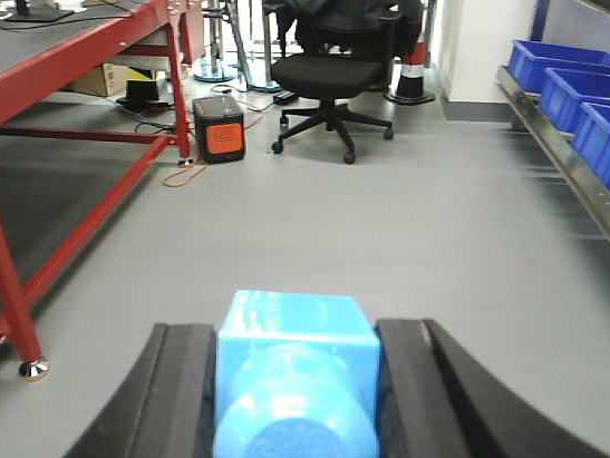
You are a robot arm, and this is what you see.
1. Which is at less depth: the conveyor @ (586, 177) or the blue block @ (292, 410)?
The blue block, by the look of it.
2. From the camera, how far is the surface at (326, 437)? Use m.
Around 0.084 metres.
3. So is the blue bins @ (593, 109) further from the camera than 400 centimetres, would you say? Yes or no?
No
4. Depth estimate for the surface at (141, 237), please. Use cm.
Roughly 213.6 centimetres.
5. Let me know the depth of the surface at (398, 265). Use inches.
The depth is 77.9 inches.
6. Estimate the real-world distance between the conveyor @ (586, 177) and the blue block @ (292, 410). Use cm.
Estimated: 195.7 centimetres.
